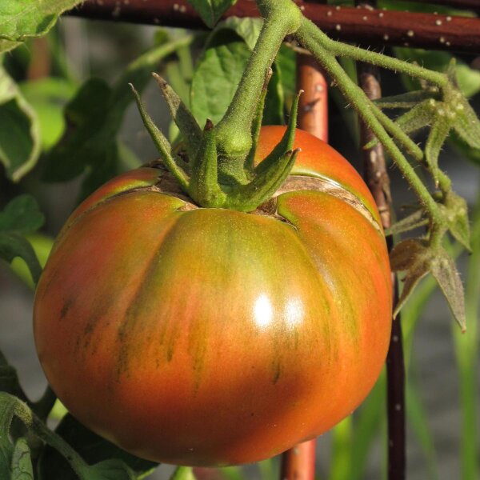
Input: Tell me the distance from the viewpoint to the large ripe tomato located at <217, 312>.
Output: 31 centimetres
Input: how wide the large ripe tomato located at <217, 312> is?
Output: 9 centimetres
